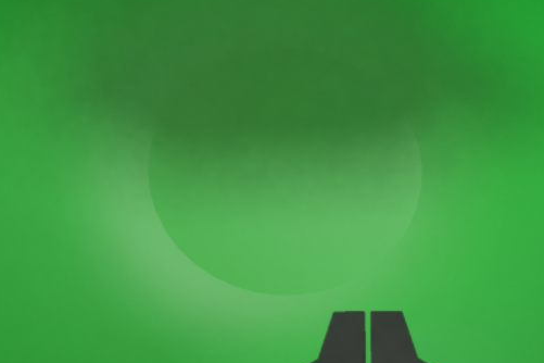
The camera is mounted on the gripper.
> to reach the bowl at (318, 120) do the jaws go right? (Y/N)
N
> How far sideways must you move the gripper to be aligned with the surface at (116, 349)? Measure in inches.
2.6in left
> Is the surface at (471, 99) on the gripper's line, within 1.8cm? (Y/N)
N
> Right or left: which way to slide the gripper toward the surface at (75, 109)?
left
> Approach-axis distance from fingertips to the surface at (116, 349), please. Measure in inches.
1.9in
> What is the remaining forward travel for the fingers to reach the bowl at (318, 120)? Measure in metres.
0.066m
